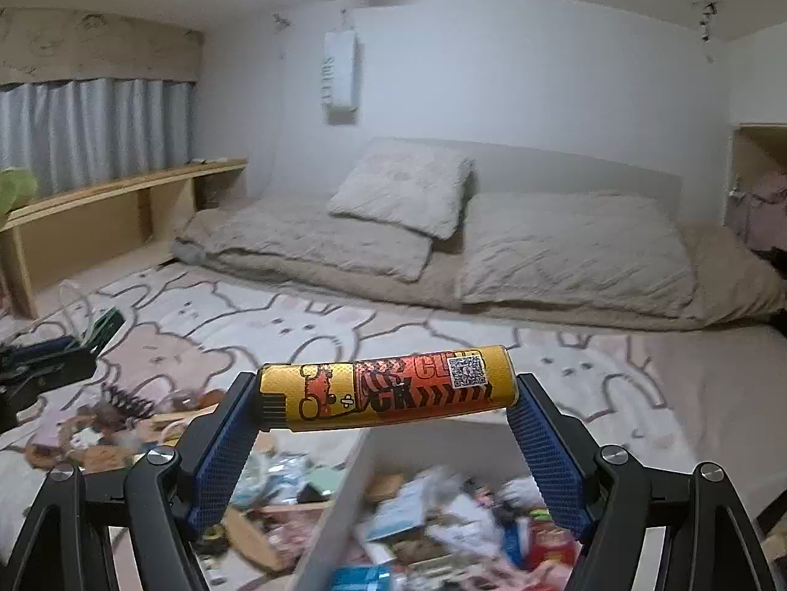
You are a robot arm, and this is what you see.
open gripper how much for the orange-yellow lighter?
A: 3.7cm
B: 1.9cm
B
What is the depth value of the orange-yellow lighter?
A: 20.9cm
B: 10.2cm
B
